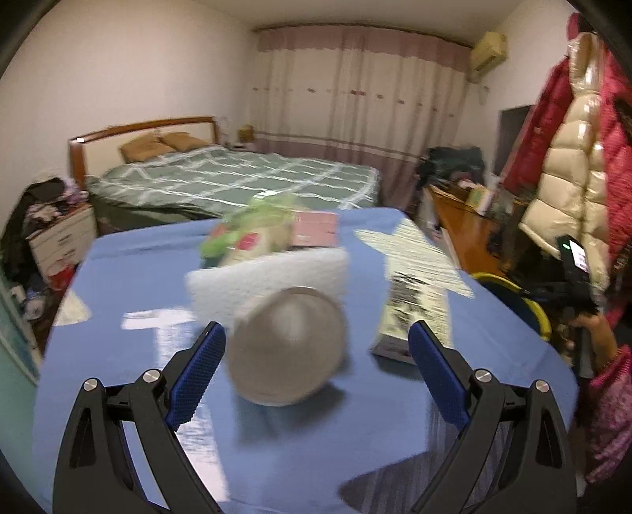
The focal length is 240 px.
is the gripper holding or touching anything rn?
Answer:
No, the jaws are open and empty.
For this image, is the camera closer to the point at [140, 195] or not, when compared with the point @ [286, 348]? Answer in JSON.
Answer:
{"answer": false}
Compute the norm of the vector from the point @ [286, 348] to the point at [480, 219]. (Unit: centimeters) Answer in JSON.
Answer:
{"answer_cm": 168}
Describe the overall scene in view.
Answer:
A bedroom seen over a table with a blue cloth, which holds a round whitish object, a white padded-looking item, a small box and a clear package with green and red on it. Behind it are a bed with a green and white patterned cover, long curtains and a wall-mounted air conditioner. Puffy red and cream jackets hang on the right, where a person's hand holds a dark device with a lit screen.
